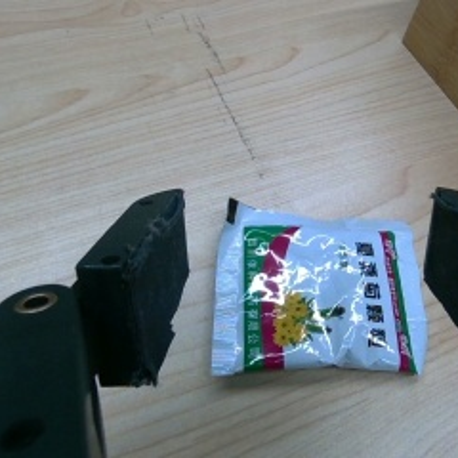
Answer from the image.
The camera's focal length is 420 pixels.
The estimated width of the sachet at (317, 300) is 8.2 cm.
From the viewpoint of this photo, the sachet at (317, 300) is 15.6 cm away.
